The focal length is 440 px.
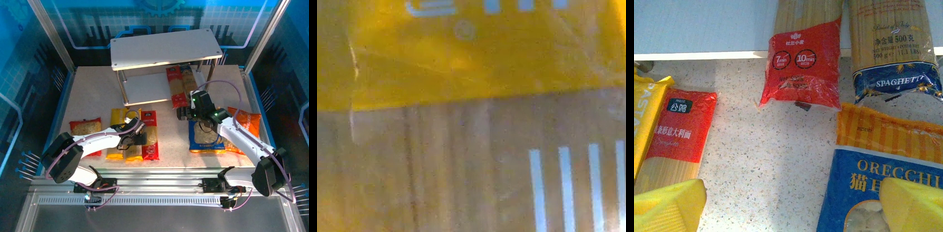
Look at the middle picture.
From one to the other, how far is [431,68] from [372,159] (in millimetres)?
21

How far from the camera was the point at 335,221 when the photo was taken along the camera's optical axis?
0.295 ft

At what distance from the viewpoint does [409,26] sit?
0.261ft

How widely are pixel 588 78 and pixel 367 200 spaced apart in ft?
0.160

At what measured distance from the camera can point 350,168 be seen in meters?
0.086

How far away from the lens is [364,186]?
0.285ft

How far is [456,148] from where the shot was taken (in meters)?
0.084

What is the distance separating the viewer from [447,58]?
0.265 feet

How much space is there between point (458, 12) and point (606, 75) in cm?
3.1

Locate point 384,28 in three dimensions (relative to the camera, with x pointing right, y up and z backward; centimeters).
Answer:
(-1.6, 1.6, -8.0)

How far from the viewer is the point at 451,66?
8.1 cm

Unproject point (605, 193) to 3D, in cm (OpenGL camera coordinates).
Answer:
(2.6, -1.5, -8.6)

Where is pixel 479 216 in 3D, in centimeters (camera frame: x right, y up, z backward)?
(0.2, -1.9, -8.7)

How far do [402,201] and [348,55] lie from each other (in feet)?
0.099

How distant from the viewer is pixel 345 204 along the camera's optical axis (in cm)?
8.8

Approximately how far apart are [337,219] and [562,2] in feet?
0.201

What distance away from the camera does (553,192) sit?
8.5cm
